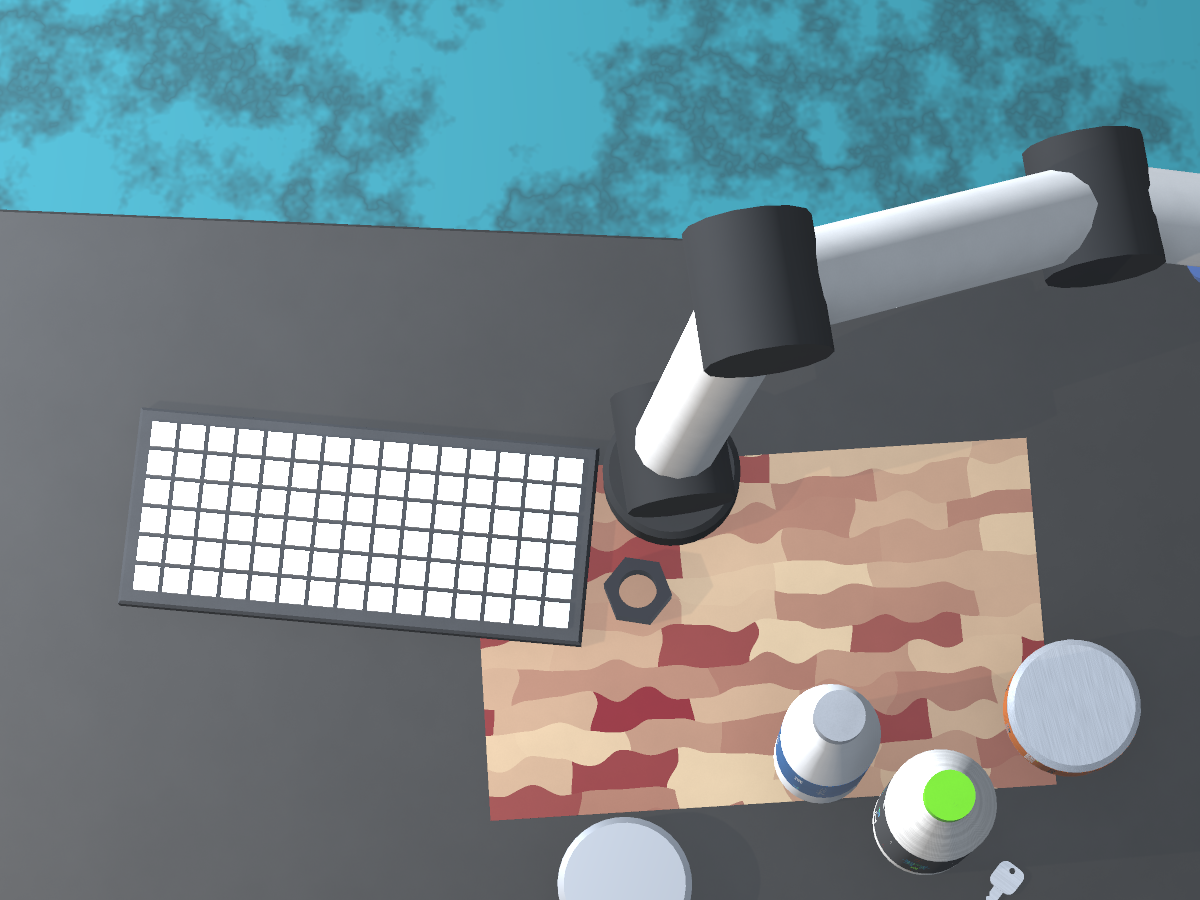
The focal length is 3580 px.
The picture puts the can near 1071,708 at a depth of 7 ft.
The spot at pixel 153,832 and the can near 1071,708 are 2 ft apart.
The depth at the keyboard near 360,527 is 8 ft.
From where the picture was taken, the spot at pixel 1045,368 is about 8 ft away.
